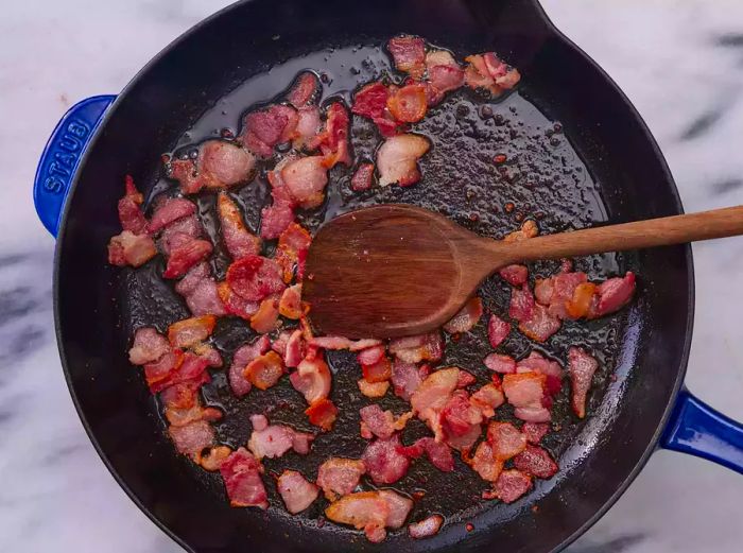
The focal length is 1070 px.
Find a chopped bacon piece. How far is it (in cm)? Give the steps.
Pixel: (212, 167)
Endpoints: (168, 175), (255, 158)
Size in the image = sqrt((255 - 168)**2 + (175 - 158)**2) = 89 px
Physical size ~ 4.4 cm
Distance = focal length * physical size / size in the image = 1070 * 4.4 / 89 = 52.9 cm
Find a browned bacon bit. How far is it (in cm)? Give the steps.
Pixel: (370, 512)
Endpoints: (325, 512), (409, 512)
Size in the image = 409 - 325 = 84 px
Physical size ~ 4.1 cm
Distance = focal length * physical size / size in the image = 1070 * 4.1 / 84 = 52.2 cm
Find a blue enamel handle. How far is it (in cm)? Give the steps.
Pixel: (65, 157)
Endpoints: (41, 222), (94, 96)
Size in the image = sqrt((94 - 41)**2 + (222 - 96)**2) = 137 px
Physical size ~ 6.5 cm
Distance = focal length * physical size / size in the image = 1070 * 6.5 / 137 = 50.8 cm
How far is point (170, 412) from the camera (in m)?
0.536
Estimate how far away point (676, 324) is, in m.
0.512
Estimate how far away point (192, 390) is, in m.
0.530
